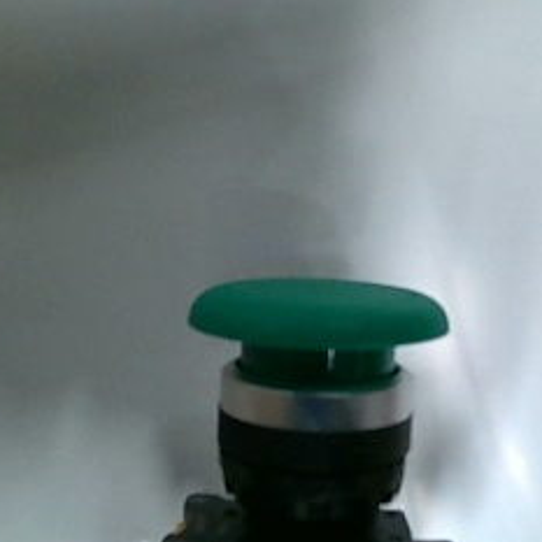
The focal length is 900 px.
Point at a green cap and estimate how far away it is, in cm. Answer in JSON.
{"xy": [308, 331], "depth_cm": 13.4}
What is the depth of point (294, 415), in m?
0.13
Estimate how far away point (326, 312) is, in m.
0.14
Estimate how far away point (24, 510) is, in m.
0.20
